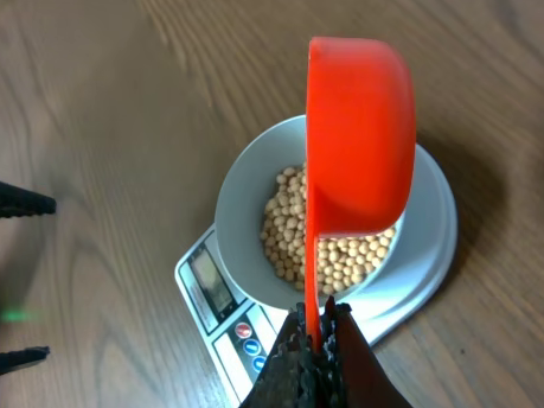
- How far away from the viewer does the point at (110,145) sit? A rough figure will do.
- The camera is 46 centimetres from the point at (110,145).
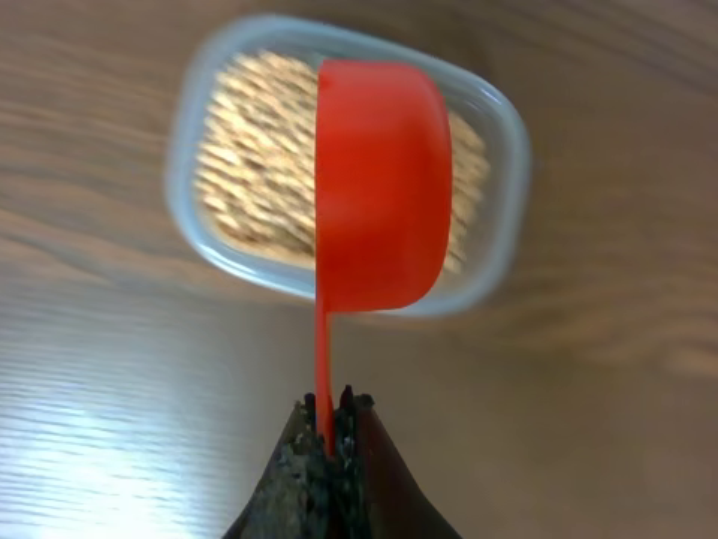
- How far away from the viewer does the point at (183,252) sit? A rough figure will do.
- The camera is 27 centimetres from the point at (183,252).
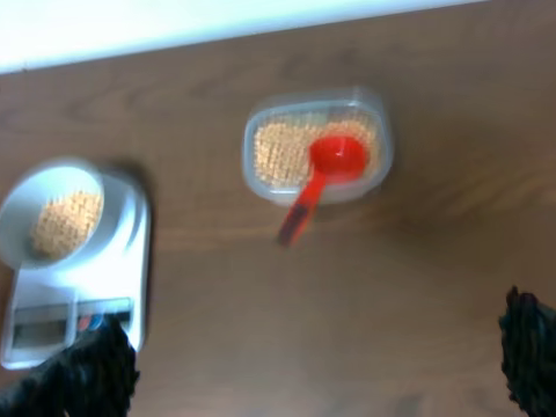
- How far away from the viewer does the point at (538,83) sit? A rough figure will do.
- The camera is 49 centimetres from the point at (538,83).
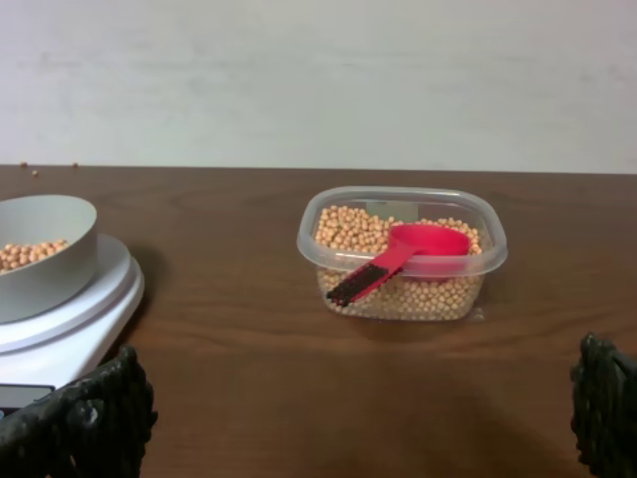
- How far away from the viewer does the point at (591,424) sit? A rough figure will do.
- The camera is 8 centimetres from the point at (591,424).
